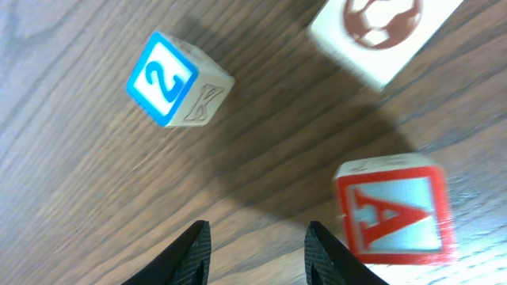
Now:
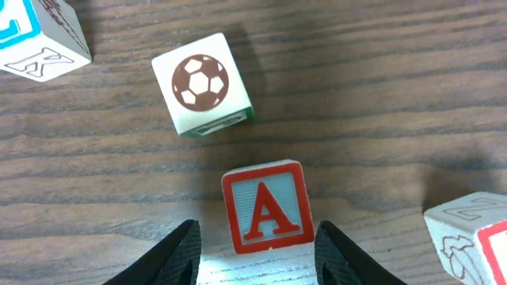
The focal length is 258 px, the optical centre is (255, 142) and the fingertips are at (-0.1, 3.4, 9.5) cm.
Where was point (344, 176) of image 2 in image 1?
out of view
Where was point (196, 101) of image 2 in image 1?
[389, 34]
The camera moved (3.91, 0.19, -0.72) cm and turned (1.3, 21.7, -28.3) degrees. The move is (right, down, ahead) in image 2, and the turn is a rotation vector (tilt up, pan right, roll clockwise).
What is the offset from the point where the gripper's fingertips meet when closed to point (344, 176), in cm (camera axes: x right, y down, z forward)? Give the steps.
Match in image 1: out of view, so can't triangulate
Depth ≈ 12.2 cm
Right of the camera = (x − centre x) × depth ÷ focal length = (344 − 255) × 12.2 ÷ 258 = 4.2 cm
Down from the camera = (y − centre y) × depth ÷ focal length = (176 − 142) × 12.2 ÷ 258 = 1.6 cm
Offset = (right, down, depth) − fingertips = (4.2, 1.6, 12.2) − (-0.1, 3.4, 9.5) = (4.3, -1.8, 2.7) cm
Between the fingers? no
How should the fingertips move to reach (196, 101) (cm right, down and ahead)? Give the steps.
Match in image 1: (389, 34)
Lens distortion: small
Without the rotation = (389, 34) rotated by (-1.3, -21.7, 28.3) degrees = (312, 98)
Shift in x = 312 − 196 = 116 px
Pixels from centre = 312 − 255 = 57 px
Depth = (focal length × move right − pixels from centre × move ahead) ÷ shift = (258 × 3.91 − 57 × (-0.72)) ÷ 116 = (1008.78 − (-41.04)) ÷ 116 = 1049.82 ÷ 116 = 9.1 cm
Right of the camera = (x − centre x) × depth ÷ focal length = (196 − 255) × 9.1 ÷ 258 = -2.1 cm
Down from the camera = (y − centre y) × depth ÷ focal length = (101 − 142) × 9.1 ÷ 258 = -1.4 cm
Offset = (right, down, depth) − fingertips = (-2.1, -1.4, 9.1) − (-0.1, 3.4, 9.5) = (-2.0, -4.8, -0.4) cm
Between the fingers? no
